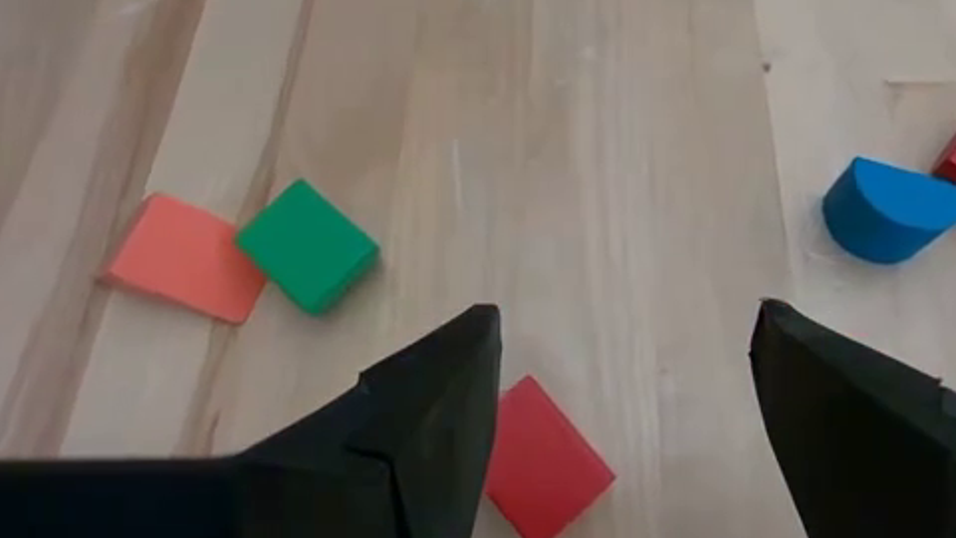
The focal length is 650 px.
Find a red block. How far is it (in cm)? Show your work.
Location: (540, 461)
Opposite edges: (488, 501), (574, 427)
Span in the image = sqrt((574 - 488)**2 + (501 - 427)**2) = 113 px
Actual span ~ 3.0 cm
Distance from the camera = focal length * actual span / span in the image = 650 * 3.0 / 113 = 17.3 cm
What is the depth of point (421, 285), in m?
0.22
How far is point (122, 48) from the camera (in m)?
0.27
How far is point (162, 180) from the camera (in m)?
0.24
